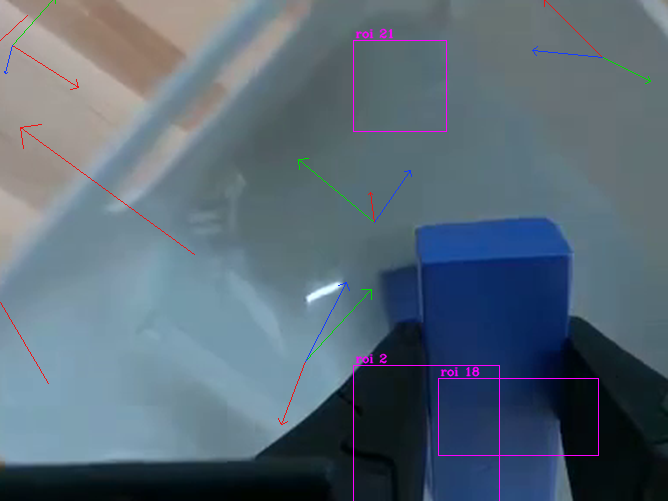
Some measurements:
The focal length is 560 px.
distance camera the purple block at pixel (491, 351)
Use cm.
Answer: It's about 9.1 cm away.
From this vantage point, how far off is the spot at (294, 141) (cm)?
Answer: About 18.0 cm from the camera.
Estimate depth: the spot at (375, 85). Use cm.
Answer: 17.8 cm.
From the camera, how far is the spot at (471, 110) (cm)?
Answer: The depth is 18.0 cm.
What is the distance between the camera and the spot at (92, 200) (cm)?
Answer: Approximately 10.9 cm.
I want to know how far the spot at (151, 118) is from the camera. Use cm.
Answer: About 10.3 cm from the camera.
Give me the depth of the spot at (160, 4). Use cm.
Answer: About 17.2 cm.
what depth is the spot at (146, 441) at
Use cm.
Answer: It's 19.4 cm away.
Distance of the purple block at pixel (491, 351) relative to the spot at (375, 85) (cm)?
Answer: 11.1 cm
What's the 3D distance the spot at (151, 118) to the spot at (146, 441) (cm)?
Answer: It comes to 12.7 cm.
